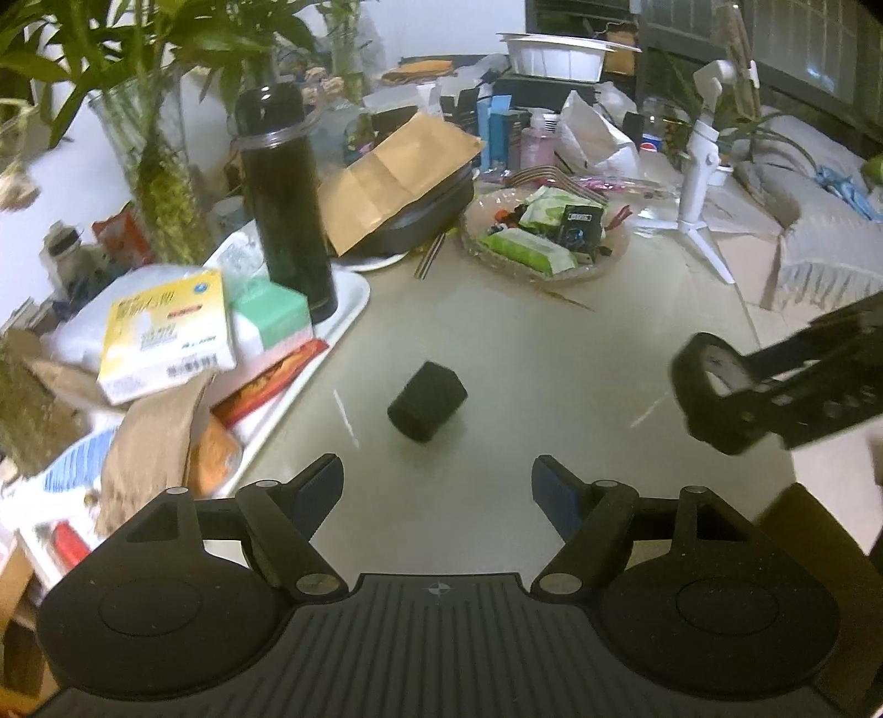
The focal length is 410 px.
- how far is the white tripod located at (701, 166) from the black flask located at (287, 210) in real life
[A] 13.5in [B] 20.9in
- B
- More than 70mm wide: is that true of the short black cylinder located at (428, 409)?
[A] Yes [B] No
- B
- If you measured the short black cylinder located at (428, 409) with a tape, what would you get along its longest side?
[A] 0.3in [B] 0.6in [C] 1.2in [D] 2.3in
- D
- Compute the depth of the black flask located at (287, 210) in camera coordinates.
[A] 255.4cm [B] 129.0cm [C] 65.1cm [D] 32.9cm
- D
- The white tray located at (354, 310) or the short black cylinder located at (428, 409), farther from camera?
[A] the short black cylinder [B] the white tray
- B
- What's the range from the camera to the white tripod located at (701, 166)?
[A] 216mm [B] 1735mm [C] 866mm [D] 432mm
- D
